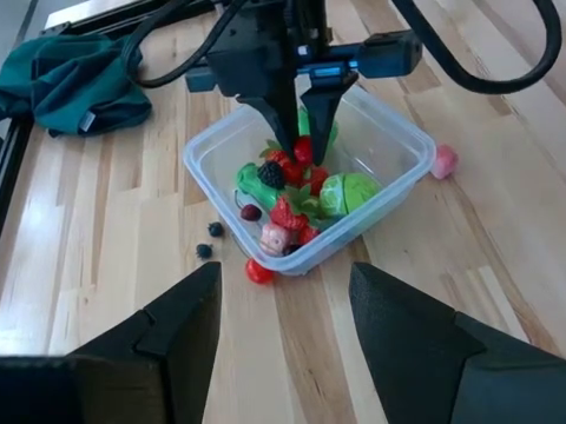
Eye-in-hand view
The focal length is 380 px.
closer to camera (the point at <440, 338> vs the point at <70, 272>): the point at <440, 338>
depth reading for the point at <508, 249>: 12.4in
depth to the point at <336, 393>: 11.1in
